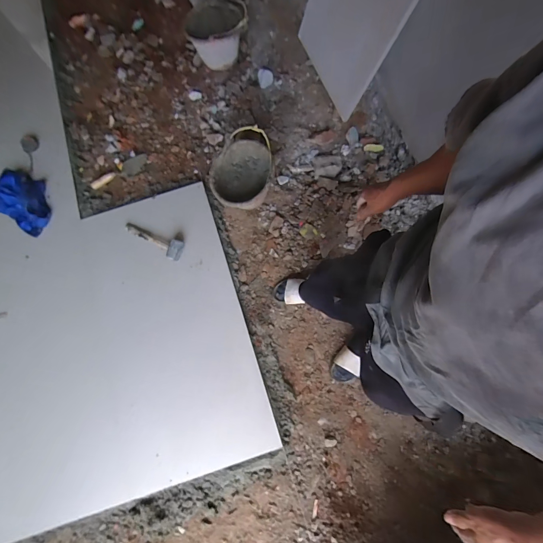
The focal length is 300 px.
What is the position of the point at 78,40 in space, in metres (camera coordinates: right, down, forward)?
(-1.133, -1.353, 1.748)

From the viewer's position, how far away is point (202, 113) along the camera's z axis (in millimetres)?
1560

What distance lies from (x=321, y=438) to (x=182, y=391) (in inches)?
23.87

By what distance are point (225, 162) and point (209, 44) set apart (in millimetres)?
702

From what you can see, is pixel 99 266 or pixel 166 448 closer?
pixel 166 448

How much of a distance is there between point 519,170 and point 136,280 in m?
1.366

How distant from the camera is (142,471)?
1.142 metres

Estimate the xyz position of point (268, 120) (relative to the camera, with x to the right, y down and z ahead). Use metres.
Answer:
(-0.014, -0.764, 1.514)

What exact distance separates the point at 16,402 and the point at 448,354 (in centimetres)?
161.3

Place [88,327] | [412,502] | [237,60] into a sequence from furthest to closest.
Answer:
[237,60]
[88,327]
[412,502]

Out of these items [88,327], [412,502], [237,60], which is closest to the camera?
[412,502]

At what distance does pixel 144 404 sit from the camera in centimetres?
121.4

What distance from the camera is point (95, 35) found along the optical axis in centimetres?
172.7

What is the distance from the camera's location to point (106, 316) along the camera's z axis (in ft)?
4.294

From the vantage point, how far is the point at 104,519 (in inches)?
43.89

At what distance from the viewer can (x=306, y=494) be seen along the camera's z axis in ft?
3.693

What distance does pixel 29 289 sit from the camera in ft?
4.367

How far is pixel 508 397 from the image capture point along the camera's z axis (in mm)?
237

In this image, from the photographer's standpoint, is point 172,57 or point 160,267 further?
point 172,57

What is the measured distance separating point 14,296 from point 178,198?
838 mm

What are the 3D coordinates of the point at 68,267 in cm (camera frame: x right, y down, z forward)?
(-91.8, -1.7, 135.0)

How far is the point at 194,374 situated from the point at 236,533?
597mm

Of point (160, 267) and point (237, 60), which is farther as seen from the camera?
point (237, 60)
